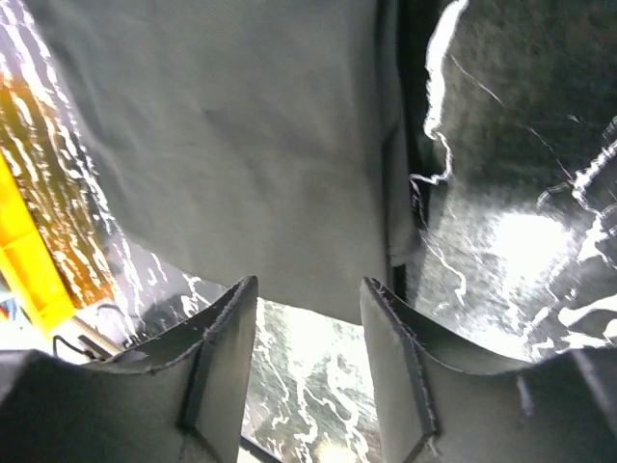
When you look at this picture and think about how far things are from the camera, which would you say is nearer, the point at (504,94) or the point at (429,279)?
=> the point at (504,94)
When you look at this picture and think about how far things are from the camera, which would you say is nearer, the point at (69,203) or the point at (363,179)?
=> the point at (363,179)
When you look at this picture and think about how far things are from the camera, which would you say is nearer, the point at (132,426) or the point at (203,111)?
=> the point at (132,426)
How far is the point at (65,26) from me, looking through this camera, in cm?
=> approx. 23.5 centimeters
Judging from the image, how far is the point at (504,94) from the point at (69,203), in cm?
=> approx. 44.5 centimeters
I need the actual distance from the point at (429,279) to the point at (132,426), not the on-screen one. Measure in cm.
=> approx. 16.4 centimeters
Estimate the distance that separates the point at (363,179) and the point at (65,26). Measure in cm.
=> approx. 21.7 centimeters
